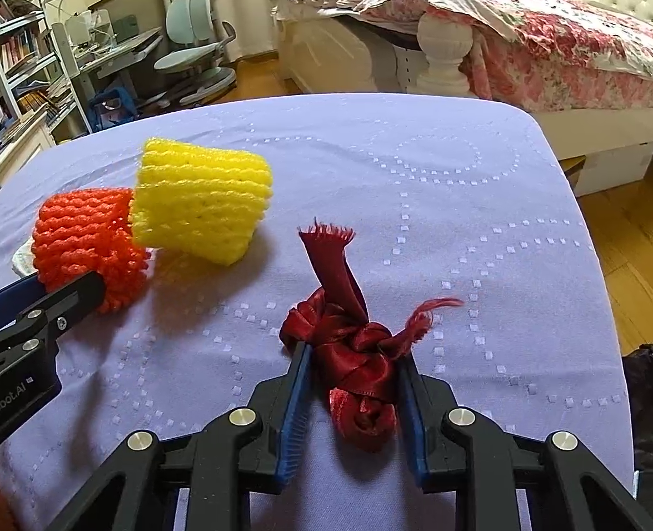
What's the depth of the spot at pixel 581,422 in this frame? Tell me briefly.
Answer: Roughly 3.6 inches from the viewpoint.
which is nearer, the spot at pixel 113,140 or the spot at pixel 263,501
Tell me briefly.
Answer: It's the spot at pixel 263,501.
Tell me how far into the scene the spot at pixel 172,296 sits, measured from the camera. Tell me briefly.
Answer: Maybe 6.5 inches.
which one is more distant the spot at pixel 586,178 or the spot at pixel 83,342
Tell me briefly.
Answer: The spot at pixel 586,178, I'd say.
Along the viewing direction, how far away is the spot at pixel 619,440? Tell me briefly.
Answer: Somewhere near 3.2 inches.
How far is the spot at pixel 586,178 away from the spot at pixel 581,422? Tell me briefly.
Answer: My estimate is 46.4 inches.
